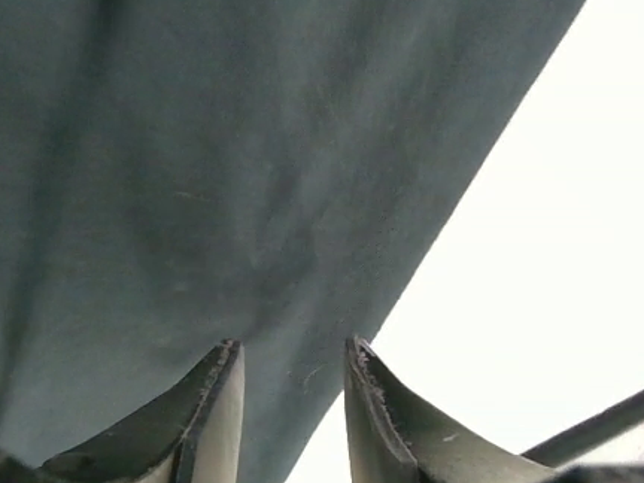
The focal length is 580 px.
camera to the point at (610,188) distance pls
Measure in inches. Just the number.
9.0
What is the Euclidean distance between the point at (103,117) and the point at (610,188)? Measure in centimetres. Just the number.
18.7
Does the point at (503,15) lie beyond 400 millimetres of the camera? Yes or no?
no
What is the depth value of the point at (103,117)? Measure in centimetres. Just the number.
12.8
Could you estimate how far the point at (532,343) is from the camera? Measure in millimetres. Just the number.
265
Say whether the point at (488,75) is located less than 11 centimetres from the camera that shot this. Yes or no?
no
